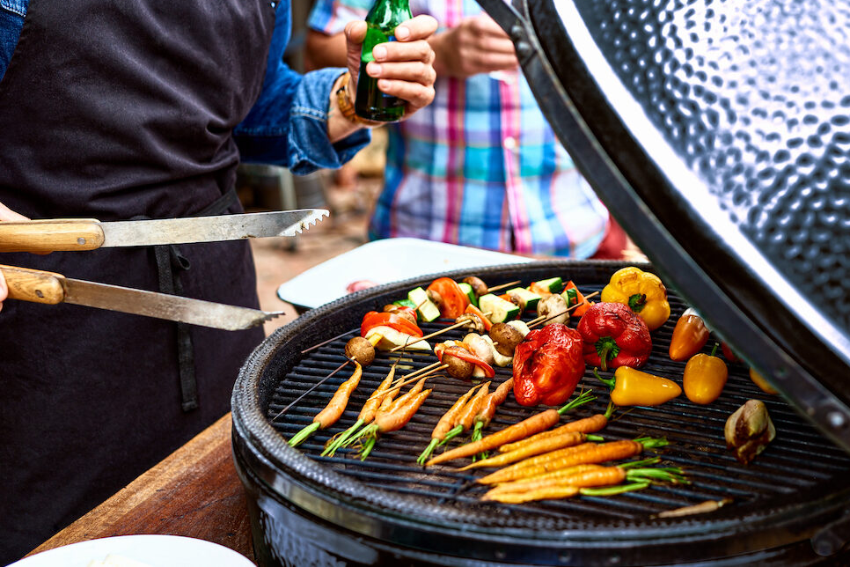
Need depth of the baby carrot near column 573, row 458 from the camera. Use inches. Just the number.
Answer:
30.6
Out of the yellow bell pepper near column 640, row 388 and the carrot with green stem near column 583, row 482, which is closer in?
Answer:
carrot with green stem
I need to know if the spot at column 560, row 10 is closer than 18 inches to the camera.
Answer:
No.
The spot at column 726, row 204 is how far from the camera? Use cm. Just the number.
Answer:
60.1
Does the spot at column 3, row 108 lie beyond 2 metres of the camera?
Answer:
No.
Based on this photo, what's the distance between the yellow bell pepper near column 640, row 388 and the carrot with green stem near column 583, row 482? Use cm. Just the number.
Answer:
15.5
